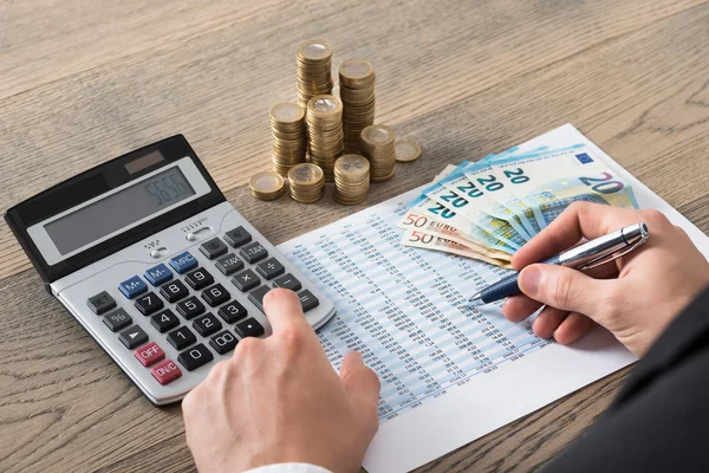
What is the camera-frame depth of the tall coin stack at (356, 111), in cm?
113.9
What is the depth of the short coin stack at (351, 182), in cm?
113.0
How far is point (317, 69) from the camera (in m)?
1.13
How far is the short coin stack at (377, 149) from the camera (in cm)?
114.3
